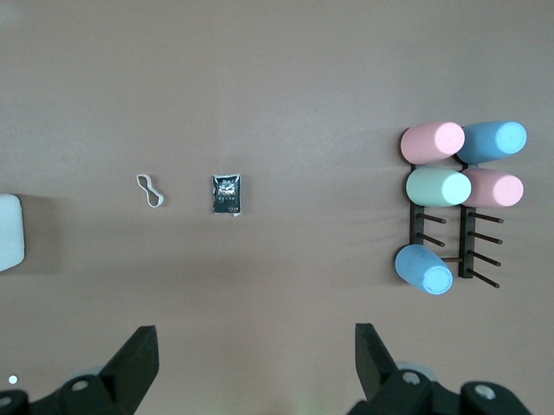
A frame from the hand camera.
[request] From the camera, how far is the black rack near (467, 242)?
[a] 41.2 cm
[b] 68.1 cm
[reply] [b]
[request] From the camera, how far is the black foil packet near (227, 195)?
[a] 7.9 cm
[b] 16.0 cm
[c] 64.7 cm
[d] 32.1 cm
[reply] [c]
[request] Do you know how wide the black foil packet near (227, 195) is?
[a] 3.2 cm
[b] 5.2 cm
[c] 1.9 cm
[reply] [b]
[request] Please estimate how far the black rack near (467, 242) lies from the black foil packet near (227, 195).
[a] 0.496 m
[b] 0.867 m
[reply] [a]
